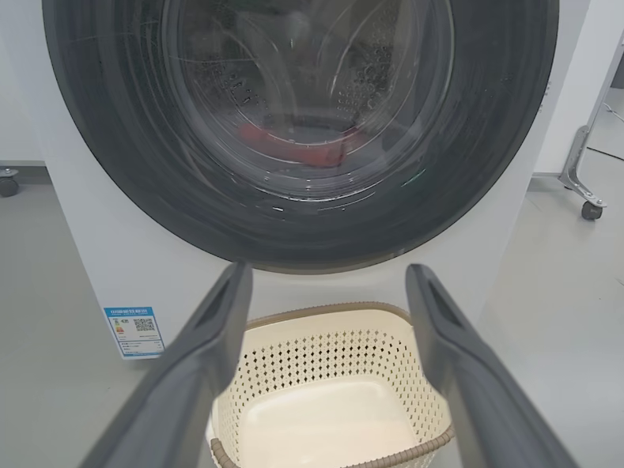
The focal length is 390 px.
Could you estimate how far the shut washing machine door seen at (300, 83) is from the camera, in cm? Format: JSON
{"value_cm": 44.6}
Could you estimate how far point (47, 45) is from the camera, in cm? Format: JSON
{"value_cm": 32.7}
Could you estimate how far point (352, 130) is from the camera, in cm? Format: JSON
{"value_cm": 47.8}
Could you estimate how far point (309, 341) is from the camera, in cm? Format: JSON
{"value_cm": 55.0}
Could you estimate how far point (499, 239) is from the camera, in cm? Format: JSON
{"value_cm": 51.8}
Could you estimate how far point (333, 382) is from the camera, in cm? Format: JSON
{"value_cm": 58.3}
